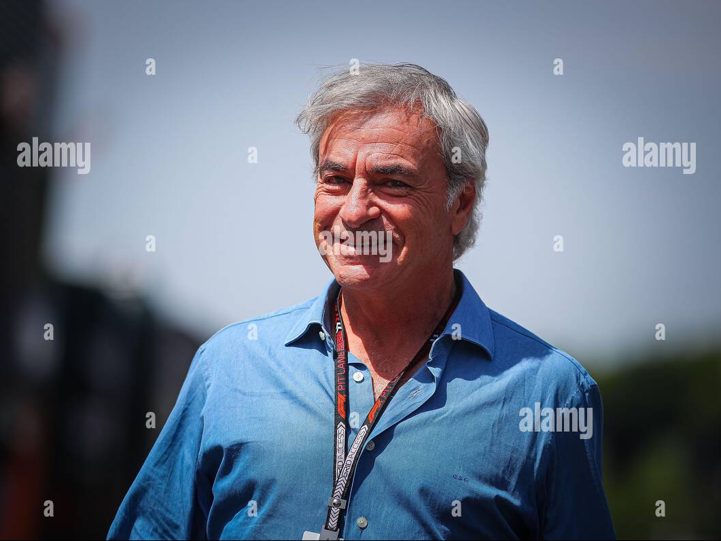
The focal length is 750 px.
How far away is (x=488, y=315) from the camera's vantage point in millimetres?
2991

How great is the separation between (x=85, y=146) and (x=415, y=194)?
5.67ft

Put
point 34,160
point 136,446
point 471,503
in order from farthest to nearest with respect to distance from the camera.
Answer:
point 136,446
point 34,160
point 471,503

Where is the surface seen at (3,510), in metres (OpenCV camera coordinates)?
(-4.60, 3.09, 9.66)

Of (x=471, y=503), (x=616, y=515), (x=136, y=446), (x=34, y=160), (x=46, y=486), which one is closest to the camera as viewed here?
(x=471, y=503)

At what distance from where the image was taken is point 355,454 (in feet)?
8.76

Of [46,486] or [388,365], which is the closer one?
[388,365]

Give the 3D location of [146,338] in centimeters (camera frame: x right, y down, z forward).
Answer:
(-336, 106, 1179)

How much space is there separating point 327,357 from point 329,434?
0.30 metres

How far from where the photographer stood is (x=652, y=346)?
13.7 meters

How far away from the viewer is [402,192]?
9.16 feet

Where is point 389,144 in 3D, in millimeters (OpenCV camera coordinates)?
(105, -463, 2774)

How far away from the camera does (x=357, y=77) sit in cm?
292

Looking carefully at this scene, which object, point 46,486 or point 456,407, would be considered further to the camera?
point 46,486

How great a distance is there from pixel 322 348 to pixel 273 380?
8.7 inches

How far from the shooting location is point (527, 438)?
8.78 ft

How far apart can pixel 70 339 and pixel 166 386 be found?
5.95ft

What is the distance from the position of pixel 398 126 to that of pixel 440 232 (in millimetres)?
438

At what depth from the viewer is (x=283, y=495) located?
8.83 ft

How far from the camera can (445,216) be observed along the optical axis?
2.93 metres

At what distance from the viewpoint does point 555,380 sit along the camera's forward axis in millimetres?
2791

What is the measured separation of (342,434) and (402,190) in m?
0.92
